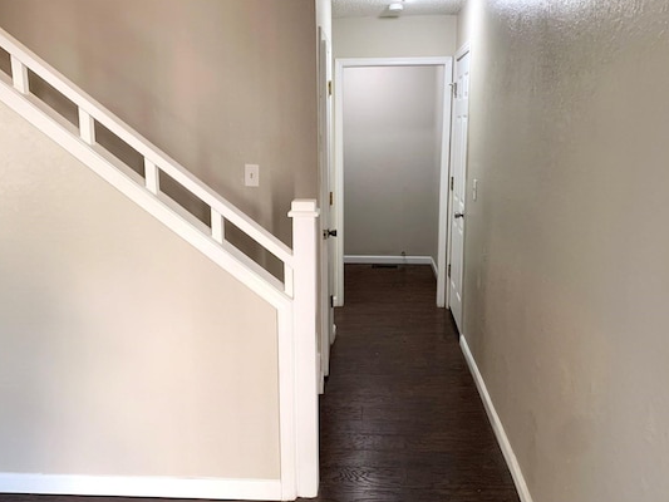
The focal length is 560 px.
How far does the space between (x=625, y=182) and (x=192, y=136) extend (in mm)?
2204

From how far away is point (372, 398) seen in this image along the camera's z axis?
10.0 feet

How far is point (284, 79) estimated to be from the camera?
2.83m

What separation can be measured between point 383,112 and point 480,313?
3153mm

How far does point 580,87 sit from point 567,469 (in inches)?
44.8

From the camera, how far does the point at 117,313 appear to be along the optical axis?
2155 millimetres

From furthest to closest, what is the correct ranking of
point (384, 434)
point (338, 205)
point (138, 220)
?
point (338, 205), point (384, 434), point (138, 220)

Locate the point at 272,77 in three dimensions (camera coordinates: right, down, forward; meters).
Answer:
(-0.31, -0.89, 2.82)

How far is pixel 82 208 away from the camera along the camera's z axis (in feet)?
6.79

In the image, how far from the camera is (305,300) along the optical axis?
2.09 metres

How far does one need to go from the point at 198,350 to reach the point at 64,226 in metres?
0.68

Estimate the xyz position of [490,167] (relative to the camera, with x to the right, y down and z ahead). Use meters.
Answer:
(0.82, -0.44, 2.88)

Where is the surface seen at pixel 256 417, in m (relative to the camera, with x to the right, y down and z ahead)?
(-0.30, 0.65, 2.20)

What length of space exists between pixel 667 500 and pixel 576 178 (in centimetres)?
87

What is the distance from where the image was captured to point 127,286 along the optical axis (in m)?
2.13

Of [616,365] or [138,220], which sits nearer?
[616,365]

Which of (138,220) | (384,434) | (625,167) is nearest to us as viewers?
(625,167)

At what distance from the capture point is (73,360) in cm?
220

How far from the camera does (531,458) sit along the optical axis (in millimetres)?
2086

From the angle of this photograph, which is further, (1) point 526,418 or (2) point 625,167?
(1) point 526,418

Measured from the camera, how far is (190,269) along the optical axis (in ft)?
6.88

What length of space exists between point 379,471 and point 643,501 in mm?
1363
